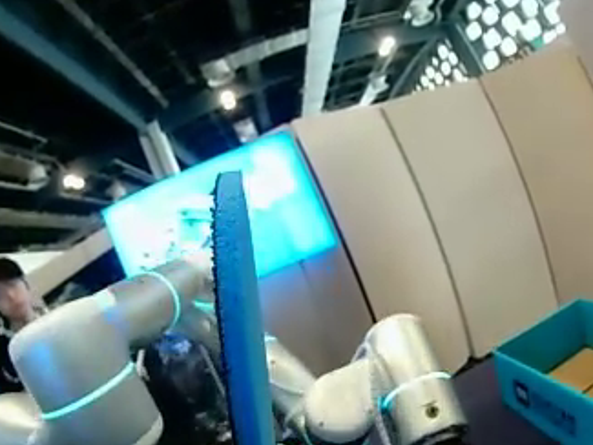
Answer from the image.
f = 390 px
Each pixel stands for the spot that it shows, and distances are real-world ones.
Question: What's the as-the-crow-flies distance from pixel (570, 248) to pixel (314, 62)? Reply in plain English.
Answer: The 3D distance between pixel (570, 248) and pixel (314, 62) comes to 4.39m.

Question: Need depth of pixel (314, 62) from the camera. Reply in plain English.
Answer: The picture puts pixel (314, 62) at a depth of 5.44m.

Question: Checking: how far is pixel (73, 197) from pixel (276, 276)? Reply in plain English.
Answer: Pixel (73, 197) and pixel (276, 276) sit about 5.27m from each other.

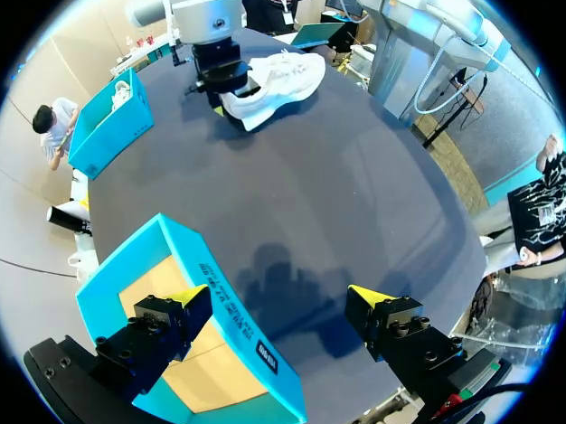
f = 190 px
Question: What's the as-the-crow-flies distance from pixel (423, 235) to pixel (149, 138)? Reply in plain English.
Answer: The 3D distance between pixel (423, 235) and pixel (149, 138) comes to 0.79m.

Question: Need depth of pixel (303, 123) from the camera. Reply in plain English.
Answer: The picture puts pixel (303, 123) at a depth of 0.45m.

Question: Checking: how far is pixel (303, 123) from pixel (308, 168)? Reply in plain English.
Answer: Pixel (303, 123) and pixel (308, 168) sit about 0.14m from each other.

